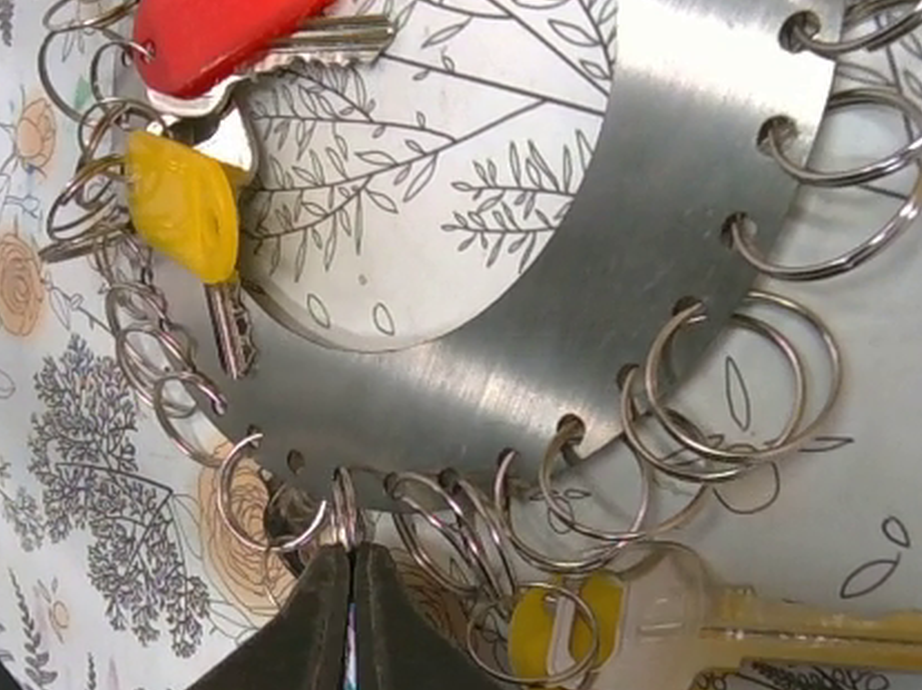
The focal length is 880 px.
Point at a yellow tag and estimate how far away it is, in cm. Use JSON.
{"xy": [179, 188], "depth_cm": 16.1}
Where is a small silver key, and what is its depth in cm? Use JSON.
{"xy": [328, 41], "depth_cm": 14.6}
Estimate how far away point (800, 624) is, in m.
0.112
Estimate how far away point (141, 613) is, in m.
0.214
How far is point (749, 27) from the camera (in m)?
0.107
